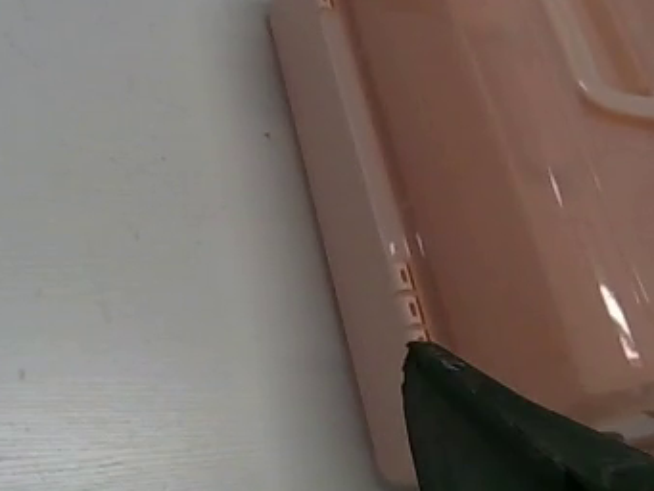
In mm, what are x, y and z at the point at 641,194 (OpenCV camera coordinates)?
(148, -24, 382)

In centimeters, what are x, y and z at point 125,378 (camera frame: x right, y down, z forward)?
(-12.1, 8.0, 44.0)

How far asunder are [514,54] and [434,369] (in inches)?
11.66

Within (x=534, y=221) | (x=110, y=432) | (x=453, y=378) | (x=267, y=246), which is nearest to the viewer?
(x=453, y=378)

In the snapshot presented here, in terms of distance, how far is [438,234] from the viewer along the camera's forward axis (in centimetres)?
41.3

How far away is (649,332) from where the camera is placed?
1.135ft

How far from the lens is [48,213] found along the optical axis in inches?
18.30

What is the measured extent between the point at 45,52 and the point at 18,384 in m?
0.245

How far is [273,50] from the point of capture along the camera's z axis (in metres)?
0.614

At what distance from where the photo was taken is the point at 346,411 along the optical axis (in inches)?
19.49

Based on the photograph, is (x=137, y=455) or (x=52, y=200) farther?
(x=52, y=200)

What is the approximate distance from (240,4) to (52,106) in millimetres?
197

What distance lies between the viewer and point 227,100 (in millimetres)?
570

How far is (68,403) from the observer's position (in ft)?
1.371

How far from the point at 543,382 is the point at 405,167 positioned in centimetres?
14.7

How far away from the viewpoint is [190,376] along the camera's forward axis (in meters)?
0.458

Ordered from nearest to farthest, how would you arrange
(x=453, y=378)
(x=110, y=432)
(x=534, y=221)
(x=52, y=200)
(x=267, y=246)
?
(x=453, y=378)
(x=534, y=221)
(x=110, y=432)
(x=52, y=200)
(x=267, y=246)

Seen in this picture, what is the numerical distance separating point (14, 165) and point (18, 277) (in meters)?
0.079

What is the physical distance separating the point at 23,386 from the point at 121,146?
0.183 meters

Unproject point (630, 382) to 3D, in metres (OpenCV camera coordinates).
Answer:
(0.126, 0.058, 0.335)

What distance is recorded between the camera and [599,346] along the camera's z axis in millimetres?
337

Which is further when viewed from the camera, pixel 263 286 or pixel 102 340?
pixel 263 286

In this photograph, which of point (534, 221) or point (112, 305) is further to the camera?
point (112, 305)
